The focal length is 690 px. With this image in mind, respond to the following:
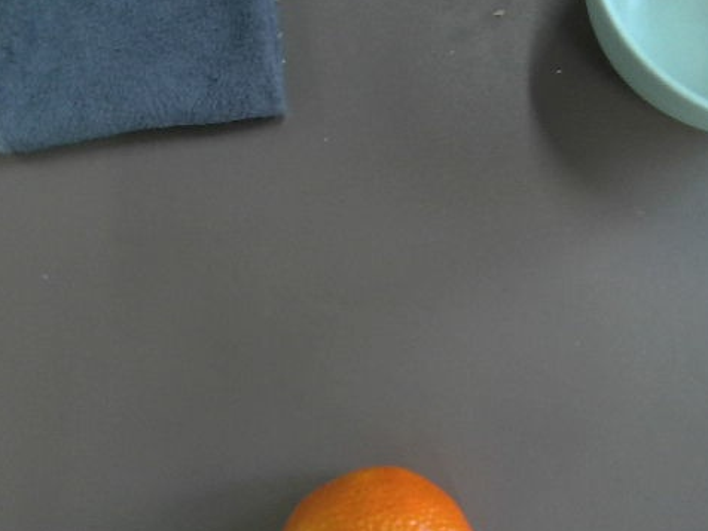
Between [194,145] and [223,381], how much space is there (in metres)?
0.100

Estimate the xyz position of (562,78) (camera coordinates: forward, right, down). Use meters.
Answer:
(0.287, 0.088, -0.079)

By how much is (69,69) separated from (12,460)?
0.160m

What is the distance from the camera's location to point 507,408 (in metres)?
0.274

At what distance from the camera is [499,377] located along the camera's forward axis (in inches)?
10.85

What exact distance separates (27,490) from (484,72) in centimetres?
25.2

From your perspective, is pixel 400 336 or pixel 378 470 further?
pixel 400 336

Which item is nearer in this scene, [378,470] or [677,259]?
[378,470]

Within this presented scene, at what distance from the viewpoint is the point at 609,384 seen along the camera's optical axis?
10.76 inches

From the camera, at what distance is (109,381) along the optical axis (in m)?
0.283

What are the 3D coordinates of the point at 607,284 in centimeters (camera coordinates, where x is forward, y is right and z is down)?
(27.7, 10.3, 0.8)

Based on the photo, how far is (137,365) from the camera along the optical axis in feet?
0.927

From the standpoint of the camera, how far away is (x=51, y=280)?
0.288 metres

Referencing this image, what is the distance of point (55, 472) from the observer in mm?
279

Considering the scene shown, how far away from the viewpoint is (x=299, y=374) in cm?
27.9

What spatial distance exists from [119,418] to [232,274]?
0.239ft

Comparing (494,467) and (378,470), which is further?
(494,467)

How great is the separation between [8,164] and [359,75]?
15.3 cm

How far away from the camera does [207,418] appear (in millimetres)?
279

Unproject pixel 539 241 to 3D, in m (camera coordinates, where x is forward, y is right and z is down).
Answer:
(0.280, 0.076, -0.010)

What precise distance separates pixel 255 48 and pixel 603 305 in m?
0.176
